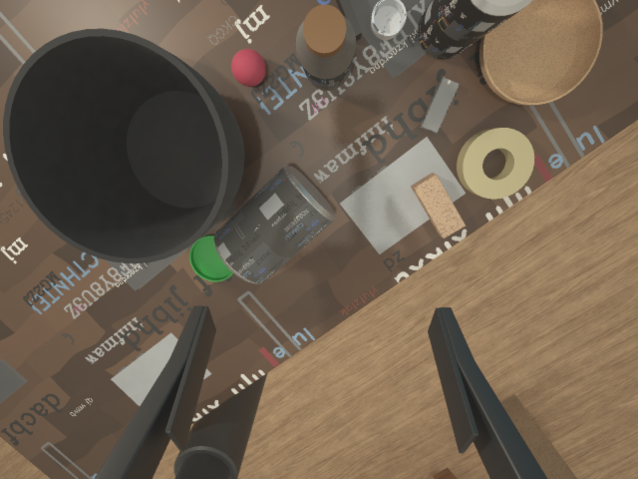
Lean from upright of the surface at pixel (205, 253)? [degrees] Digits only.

90

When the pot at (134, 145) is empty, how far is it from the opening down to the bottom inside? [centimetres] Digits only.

12

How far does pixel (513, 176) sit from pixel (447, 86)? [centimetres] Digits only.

11

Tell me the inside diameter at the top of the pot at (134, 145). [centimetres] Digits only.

16

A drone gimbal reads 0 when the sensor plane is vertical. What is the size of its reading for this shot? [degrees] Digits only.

74

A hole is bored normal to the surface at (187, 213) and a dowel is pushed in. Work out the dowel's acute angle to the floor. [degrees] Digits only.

18

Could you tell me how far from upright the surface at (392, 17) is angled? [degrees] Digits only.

90

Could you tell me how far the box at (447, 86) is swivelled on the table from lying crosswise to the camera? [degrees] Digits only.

69

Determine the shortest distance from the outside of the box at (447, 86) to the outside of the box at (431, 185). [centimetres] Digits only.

4

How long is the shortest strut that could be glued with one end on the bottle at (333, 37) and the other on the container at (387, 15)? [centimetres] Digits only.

3

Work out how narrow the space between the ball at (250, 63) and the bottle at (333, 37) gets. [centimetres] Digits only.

4

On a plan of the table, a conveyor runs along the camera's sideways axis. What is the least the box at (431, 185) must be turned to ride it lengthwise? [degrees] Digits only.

57

